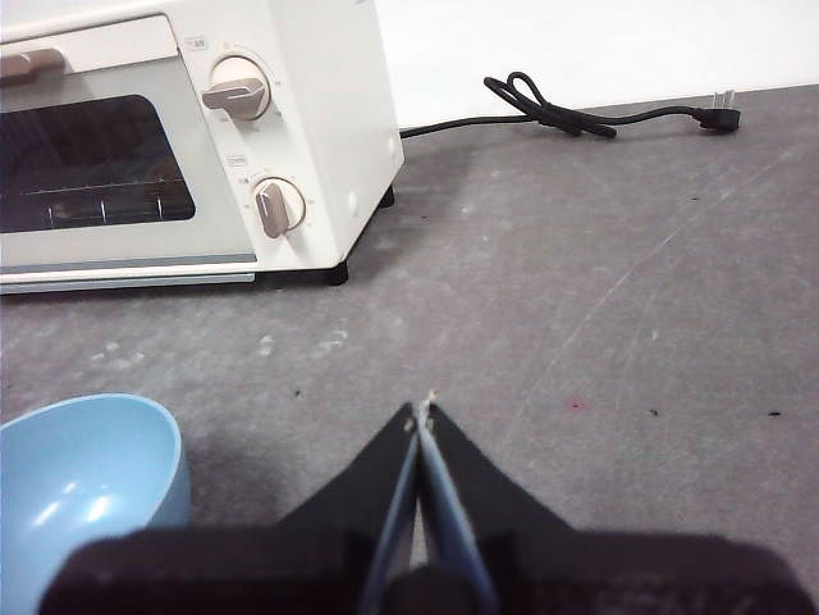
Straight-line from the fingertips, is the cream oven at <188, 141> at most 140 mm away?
No
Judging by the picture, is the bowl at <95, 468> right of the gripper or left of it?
Left
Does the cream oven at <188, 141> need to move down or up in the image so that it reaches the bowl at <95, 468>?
Down
